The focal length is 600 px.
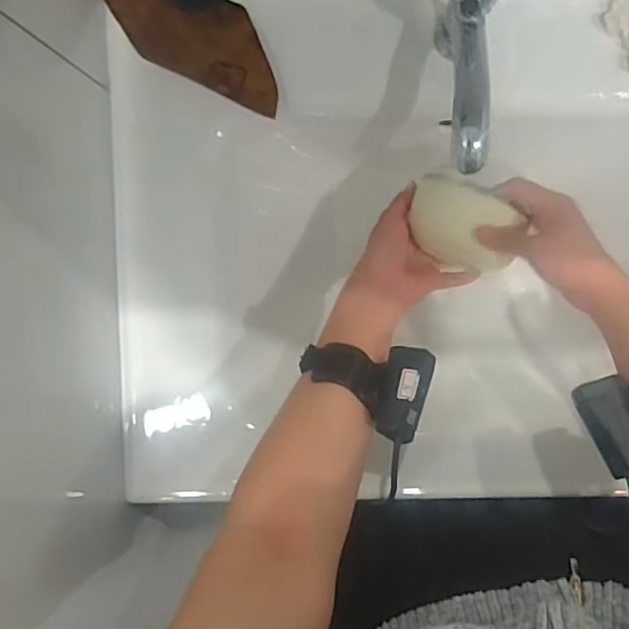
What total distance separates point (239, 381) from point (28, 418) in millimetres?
187

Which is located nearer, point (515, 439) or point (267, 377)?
point (515, 439)

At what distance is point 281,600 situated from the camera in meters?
0.317

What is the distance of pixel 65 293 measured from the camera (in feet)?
1.604

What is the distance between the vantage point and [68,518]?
1.559 ft

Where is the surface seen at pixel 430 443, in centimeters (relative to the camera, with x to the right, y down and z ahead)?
(11.0, 12.1, 54.7)

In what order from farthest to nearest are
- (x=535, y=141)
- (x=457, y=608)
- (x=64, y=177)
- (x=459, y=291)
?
(x=459, y=291), (x=535, y=141), (x=64, y=177), (x=457, y=608)

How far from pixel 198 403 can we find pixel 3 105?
0.278 meters

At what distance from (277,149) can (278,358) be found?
201 mm

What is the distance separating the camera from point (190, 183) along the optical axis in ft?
1.878

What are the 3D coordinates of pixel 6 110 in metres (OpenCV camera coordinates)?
(-0.196, -0.131, 0.425)

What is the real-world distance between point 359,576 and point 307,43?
1.492 feet

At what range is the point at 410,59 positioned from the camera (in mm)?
536

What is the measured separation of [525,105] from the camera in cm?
54.1

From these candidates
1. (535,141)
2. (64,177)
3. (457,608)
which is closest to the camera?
(457,608)

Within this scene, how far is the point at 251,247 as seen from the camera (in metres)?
0.596

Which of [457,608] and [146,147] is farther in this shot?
[146,147]

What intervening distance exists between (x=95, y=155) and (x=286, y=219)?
0.574 feet

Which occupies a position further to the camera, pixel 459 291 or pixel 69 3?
pixel 459 291

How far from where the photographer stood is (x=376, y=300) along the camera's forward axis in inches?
19.73

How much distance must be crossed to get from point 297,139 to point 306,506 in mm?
356

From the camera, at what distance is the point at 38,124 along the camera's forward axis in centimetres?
45.9

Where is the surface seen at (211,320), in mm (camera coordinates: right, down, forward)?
(-93, 7, 580)
